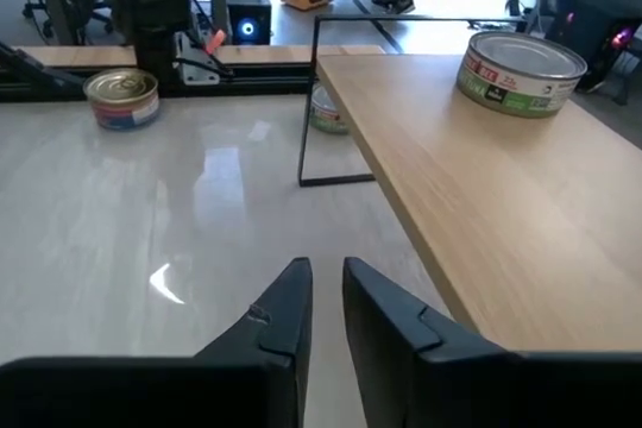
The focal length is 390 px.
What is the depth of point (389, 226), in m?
0.413
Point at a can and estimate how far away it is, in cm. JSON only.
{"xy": [520, 73], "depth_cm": 26.6}
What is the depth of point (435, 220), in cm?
20.9
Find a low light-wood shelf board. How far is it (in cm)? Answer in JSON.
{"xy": [535, 206], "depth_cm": 22.5}
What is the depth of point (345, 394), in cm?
28.1
